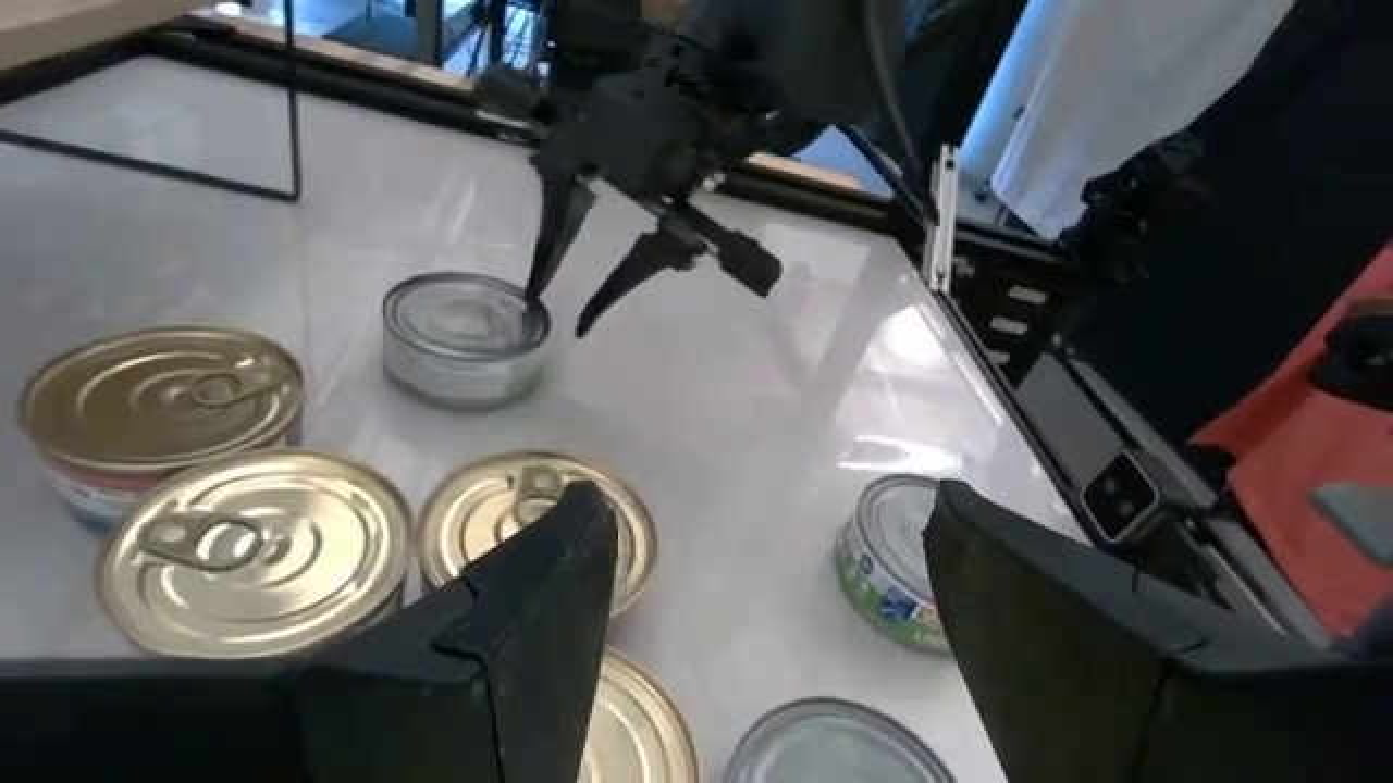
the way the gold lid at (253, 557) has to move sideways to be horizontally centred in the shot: right.
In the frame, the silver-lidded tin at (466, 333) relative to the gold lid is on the right.
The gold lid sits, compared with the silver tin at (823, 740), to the left in the photo.
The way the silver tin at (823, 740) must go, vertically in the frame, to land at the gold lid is up.
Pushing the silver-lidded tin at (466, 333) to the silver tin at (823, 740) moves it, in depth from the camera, closer
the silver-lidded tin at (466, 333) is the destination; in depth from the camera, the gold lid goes farther
